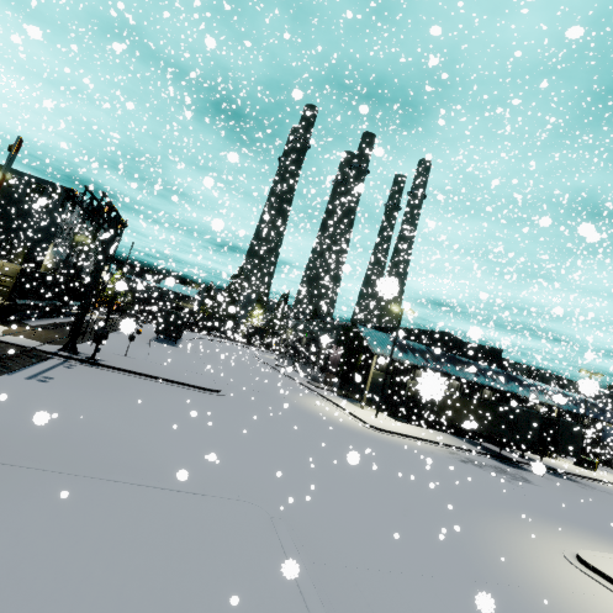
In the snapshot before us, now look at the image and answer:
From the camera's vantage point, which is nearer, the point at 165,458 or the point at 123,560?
the point at 123,560

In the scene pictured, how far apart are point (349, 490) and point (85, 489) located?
30.4 feet

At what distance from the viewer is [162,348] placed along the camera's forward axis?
40517 millimetres

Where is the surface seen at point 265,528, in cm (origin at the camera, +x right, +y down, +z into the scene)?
(-97, 540, 1002)

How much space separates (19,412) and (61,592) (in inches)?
373

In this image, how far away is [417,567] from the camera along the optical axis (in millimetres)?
10785

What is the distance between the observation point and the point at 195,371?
103ft

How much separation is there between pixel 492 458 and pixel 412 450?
410 inches

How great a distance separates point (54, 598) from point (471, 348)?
1929 inches

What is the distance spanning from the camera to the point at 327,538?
11012mm

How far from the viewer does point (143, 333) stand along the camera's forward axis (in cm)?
5483

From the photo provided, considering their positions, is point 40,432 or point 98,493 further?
point 40,432

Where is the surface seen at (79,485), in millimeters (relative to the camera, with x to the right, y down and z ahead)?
(-5227, 4128, 9582)

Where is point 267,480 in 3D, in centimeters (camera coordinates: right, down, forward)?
(-131, 593, 1394)

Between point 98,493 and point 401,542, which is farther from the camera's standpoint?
point 401,542

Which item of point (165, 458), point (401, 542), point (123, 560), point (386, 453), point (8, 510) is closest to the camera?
point (123, 560)

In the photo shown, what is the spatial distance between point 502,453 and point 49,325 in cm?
4072

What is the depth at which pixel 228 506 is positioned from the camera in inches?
419

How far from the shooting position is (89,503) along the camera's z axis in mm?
8922

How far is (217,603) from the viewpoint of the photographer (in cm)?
701

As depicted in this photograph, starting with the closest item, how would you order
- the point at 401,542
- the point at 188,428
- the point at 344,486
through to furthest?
1. the point at 401,542
2. the point at 344,486
3. the point at 188,428

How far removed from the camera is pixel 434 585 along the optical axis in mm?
10152

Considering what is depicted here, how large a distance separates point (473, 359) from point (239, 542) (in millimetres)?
45481
